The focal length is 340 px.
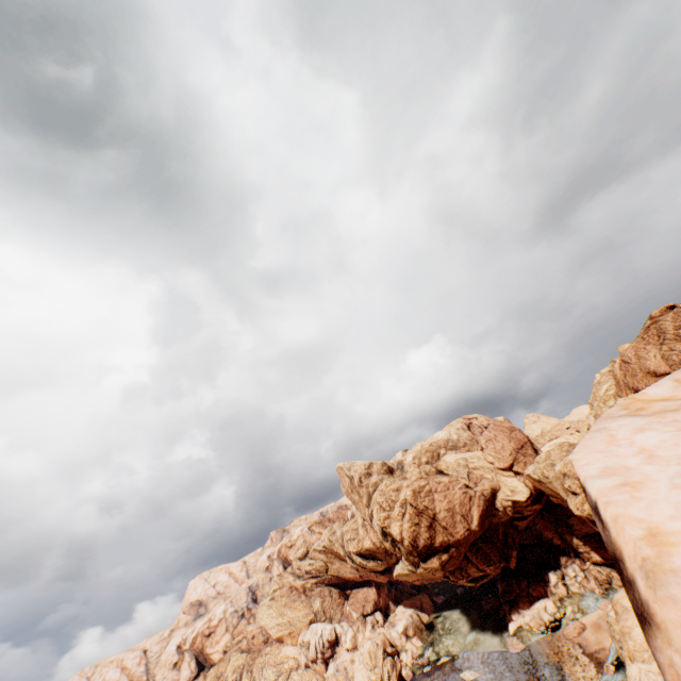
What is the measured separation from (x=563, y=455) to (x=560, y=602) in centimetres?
3371

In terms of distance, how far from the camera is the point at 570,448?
6169 cm

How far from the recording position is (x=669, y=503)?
4.34 meters

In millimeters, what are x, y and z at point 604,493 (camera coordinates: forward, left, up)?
(4980, -3868, -2233)

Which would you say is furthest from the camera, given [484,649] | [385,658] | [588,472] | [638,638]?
[385,658]

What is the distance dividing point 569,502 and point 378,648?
5538cm

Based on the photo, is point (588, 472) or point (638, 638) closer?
point (588, 472)

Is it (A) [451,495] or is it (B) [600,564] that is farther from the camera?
(B) [600,564]

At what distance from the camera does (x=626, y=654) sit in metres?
42.6

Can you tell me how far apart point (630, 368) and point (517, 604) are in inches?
2116

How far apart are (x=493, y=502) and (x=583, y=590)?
1024 inches

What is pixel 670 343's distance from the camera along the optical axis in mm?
51688

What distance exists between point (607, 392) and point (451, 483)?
109 ft

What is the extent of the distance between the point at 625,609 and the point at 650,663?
7389 millimetres

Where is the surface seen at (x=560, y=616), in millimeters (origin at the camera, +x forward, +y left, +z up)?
(66500, -42913, -53927)

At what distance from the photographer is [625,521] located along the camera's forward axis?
4371 millimetres

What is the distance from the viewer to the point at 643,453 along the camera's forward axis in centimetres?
541

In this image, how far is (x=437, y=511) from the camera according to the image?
6650 cm

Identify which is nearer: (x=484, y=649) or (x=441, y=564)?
(x=441, y=564)

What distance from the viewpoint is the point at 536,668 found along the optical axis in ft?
183

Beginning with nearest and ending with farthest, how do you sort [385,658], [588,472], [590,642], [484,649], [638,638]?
[588,472] < [638,638] < [590,642] < [484,649] < [385,658]

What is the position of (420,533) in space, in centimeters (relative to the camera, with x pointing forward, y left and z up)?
(6556, -1547, -3719)

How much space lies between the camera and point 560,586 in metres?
70.8
